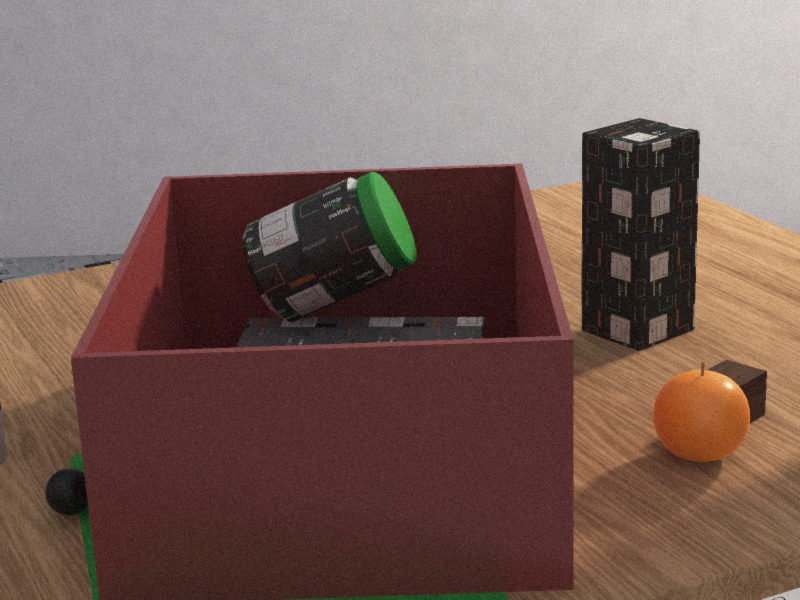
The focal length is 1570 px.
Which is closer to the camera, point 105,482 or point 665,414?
point 105,482

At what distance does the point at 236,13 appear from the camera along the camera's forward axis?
3.698 metres

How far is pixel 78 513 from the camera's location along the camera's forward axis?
3.665ft

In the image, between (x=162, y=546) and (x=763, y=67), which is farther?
(x=763, y=67)

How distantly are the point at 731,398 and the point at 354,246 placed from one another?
0.993 feet

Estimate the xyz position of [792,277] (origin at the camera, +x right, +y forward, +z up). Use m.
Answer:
(0.381, 1.525, 0.022)

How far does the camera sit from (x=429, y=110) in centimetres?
377.1

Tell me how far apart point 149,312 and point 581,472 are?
1.125 feet

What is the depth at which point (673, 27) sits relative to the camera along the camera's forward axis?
369.2 centimetres

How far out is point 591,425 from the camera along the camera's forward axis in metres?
1.224

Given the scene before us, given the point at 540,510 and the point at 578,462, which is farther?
the point at 578,462

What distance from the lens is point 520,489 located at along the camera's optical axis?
96.8 cm

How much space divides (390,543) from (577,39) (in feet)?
9.392

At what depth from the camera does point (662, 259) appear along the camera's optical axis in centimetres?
135.2

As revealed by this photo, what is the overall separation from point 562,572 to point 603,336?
0.435m

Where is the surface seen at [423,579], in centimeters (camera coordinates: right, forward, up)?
(1.5, 99.0, -17.6)

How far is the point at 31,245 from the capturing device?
390.5cm
